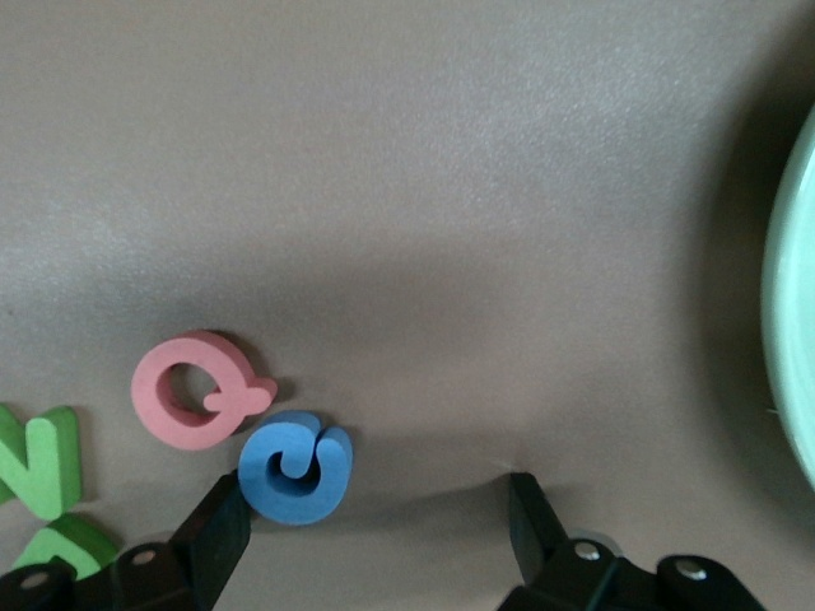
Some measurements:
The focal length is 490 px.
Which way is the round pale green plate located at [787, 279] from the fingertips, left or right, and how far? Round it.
Right by 0.09 m.
